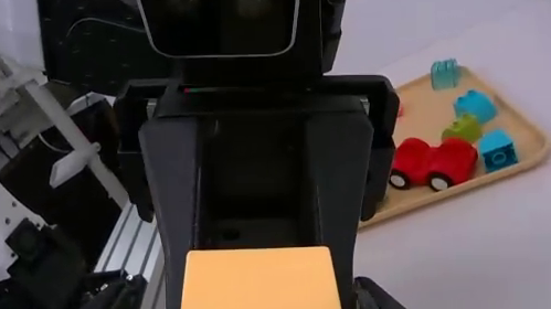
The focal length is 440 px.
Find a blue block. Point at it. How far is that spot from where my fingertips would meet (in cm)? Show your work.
Where the fingertips would meet: at (239, 305), depth ≈ 9.5 cm
Blue block: at (496, 147), depth ≈ 43.1 cm
Forward = object depth − fingertip depth = 43.1 − 9.5 = 33.6 cm
Right of the fingertips ≈ 26.0 cm
Down from the fingertips ≈ -3.4 cm
Straight-line distance = √(forward² + right² + down²) = √(33.6² + 26.0² + (-3.4)²) = 42.6 cm
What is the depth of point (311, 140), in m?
0.131
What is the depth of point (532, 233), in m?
0.371
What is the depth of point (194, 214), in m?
0.118
